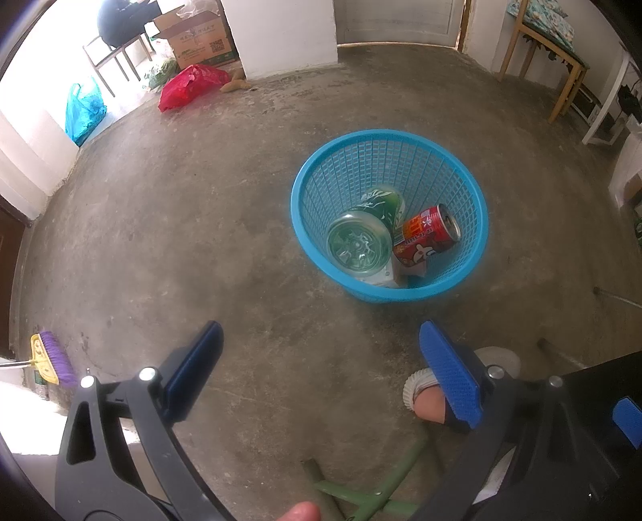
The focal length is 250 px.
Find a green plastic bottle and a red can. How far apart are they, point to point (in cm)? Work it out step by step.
Green plastic bottle: at (363, 237), depth ≈ 24.0 cm
Red can: at (427, 235), depth ≈ 29.7 cm
Gap across the image ≈ 9.5 cm
Depth gap = 29.7 - 24.0 = 5.7 cm
Distance = sqrt(gap across the image^2 + depth gap^2) = sqrt(9.5^2 + 5.7^2) = 11.1 cm
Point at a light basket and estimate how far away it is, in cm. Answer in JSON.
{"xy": [304, 224], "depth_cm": 28.8}
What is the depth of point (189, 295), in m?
0.478
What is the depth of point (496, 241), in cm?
46.7
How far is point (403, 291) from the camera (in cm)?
23.5
